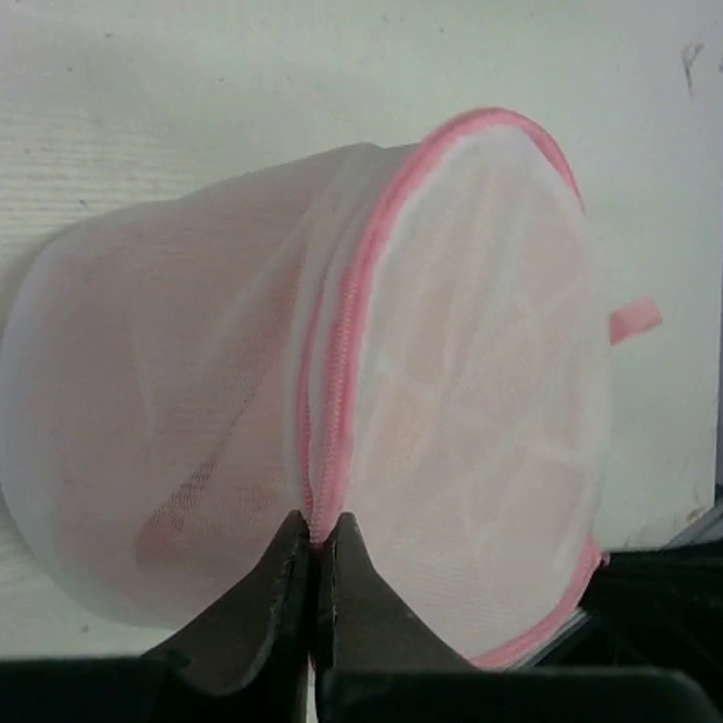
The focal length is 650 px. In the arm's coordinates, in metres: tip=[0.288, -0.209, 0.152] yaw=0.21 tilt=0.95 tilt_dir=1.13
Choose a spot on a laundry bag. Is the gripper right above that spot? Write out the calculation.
Laundry bag: pixel (195, 383)
Going straight down, the gripper lands at: (235, 476)
Gap right in the picture: about 0.001 m
Gap up in the picture: about 0.024 m
Picture right, in the arm's axes = (cos(yaw), sin(yaw)) = (cos(0.21), sin(0.21)) = (0.978, 0.208)
Picture up, in the arm's axes = (-sin(yaw), cos(yaw)) = (-0.208, 0.978)
Move = gap right * picture right + gap up * picture up = 0.001 * (0.978, 0.208) + 0.024 * (-0.208, 0.978) = (-0.004, 0.024) m
Goal = tip + move = (0.288, -0.209) + (-0.004, 0.024) = (0.284, -0.185) m
Length of the move = sqrt((-0.004)^2 + 0.024^2) = 0.024 m
Lined up (within 0.02 m)? 0.024 >= 0.02, so no
